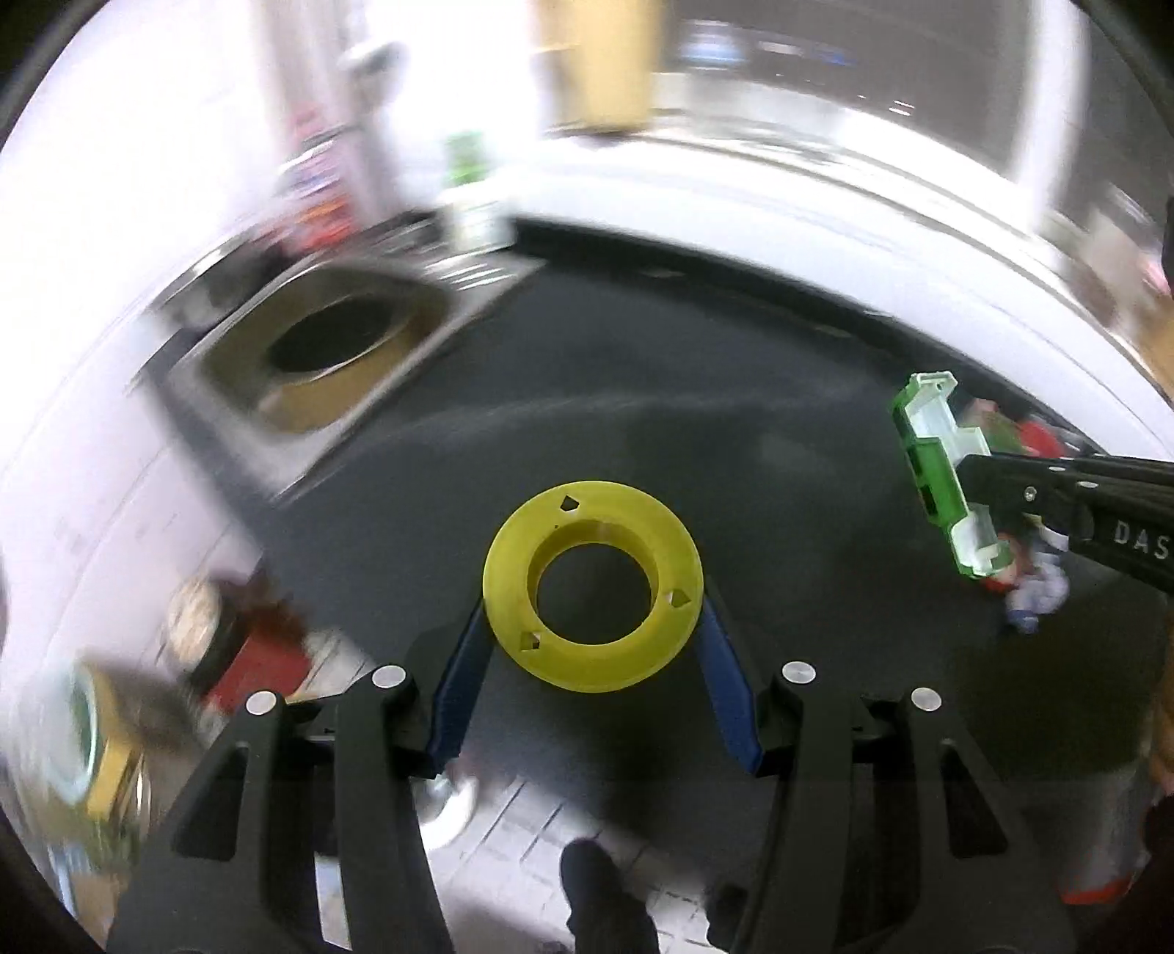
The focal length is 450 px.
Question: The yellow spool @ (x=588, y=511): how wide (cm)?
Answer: Best guess: 5.6 cm.

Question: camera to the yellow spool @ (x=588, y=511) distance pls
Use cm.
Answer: 12.1 cm, roughly.

